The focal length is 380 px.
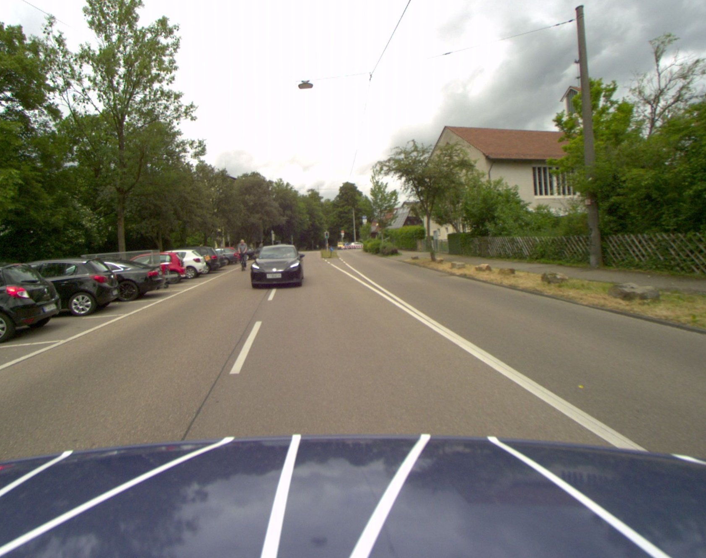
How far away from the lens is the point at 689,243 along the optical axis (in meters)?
11.6

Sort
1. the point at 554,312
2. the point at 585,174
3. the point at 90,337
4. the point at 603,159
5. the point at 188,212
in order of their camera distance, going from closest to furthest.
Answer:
1. the point at 90,337
2. the point at 554,312
3. the point at 585,174
4. the point at 603,159
5. the point at 188,212

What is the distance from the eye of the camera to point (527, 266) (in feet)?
58.6

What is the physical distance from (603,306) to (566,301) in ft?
2.95

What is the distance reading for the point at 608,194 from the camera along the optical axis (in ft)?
45.0

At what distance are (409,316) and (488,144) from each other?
42.5 metres

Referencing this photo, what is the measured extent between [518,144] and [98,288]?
4899 centimetres

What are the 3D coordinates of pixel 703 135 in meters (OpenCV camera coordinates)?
(8.89, -3.79, 11.07)

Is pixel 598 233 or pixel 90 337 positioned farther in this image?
pixel 598 233

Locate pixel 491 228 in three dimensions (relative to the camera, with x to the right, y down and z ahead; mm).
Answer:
(7249, -2845, 21986)

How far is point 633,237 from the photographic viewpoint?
559 inches

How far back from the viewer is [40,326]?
21.7ft

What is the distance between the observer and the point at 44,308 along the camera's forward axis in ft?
22.5

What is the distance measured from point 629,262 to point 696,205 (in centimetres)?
223

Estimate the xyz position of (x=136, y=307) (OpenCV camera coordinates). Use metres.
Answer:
(-6.42, 0.87, 10.52)

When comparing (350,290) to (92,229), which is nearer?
(350,290)

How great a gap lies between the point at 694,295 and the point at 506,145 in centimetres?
4149

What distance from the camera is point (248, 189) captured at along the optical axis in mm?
44990

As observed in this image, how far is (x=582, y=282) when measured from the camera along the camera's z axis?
40.5ft

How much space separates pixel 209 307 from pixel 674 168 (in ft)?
45.0

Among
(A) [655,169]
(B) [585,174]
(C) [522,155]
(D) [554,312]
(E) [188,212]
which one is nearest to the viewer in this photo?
(D) [554,312]

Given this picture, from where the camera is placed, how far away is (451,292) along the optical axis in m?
12.2

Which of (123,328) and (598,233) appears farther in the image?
(598,233)
